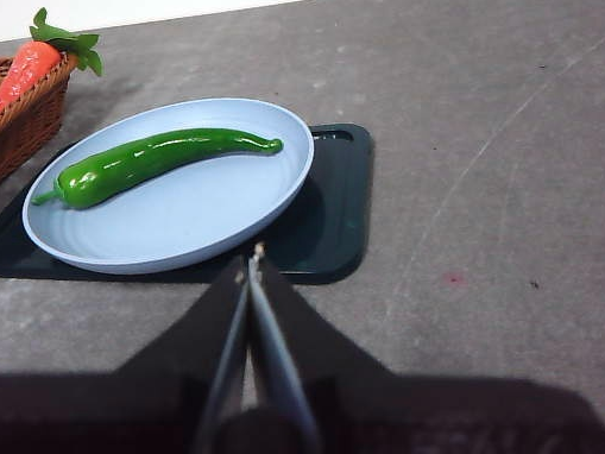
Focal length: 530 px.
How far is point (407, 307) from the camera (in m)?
0.267
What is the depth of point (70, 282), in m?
0.334
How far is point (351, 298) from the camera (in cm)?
27.8
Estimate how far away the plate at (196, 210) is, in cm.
33.5
